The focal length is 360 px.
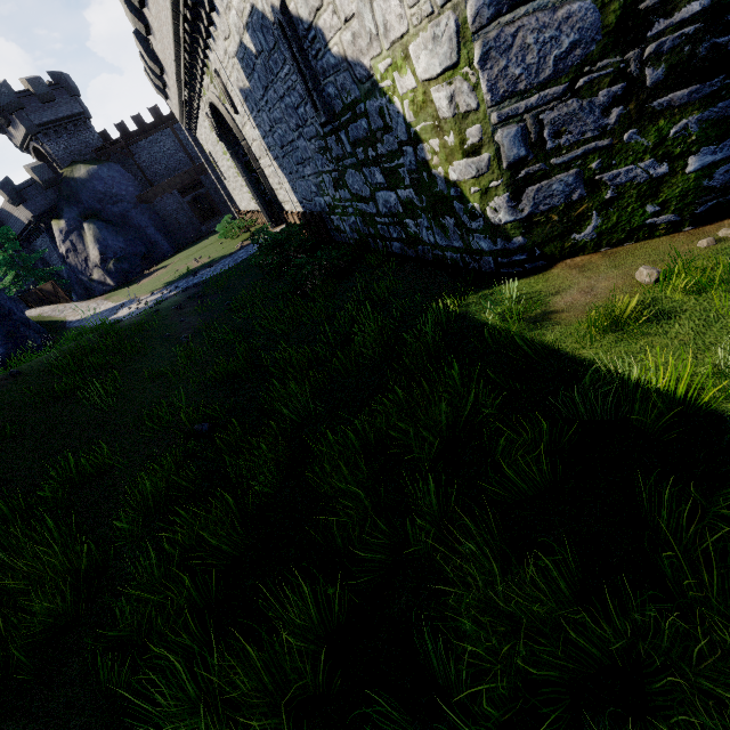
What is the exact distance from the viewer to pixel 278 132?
1211cm

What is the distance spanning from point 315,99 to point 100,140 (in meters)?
42.4

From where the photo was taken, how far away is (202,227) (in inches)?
1473

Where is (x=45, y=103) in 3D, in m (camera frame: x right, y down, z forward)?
(-29.39, -24.05, 33.53)

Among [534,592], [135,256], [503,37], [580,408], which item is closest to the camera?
[534,592]

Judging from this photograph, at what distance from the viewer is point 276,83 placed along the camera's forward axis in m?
9.98

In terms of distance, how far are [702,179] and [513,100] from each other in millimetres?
2707

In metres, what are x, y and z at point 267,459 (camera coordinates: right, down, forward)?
(-1.35, 1.31, 5.07)

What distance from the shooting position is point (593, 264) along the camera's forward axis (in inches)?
218

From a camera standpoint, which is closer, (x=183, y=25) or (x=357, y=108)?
(x=357, y=108)

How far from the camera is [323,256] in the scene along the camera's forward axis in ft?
32.0

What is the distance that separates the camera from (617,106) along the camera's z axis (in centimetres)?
459

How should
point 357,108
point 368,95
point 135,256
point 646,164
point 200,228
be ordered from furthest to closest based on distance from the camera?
point 200,228 > point 135,256 > point 357,108 > point 368,95 > point 646,164

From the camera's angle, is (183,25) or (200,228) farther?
(200,228)

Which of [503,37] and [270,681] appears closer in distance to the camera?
[270,681]

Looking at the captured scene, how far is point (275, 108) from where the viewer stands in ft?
36.5

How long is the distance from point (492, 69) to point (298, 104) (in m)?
6.62

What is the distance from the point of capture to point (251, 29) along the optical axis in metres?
9.35

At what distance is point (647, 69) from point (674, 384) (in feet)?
12.5

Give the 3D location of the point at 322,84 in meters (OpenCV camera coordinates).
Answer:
(-0.93, -6.09, 7.94)

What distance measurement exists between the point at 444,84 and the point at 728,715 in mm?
6622

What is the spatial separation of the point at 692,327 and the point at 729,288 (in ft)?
2.57

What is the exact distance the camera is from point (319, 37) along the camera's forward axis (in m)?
6.99
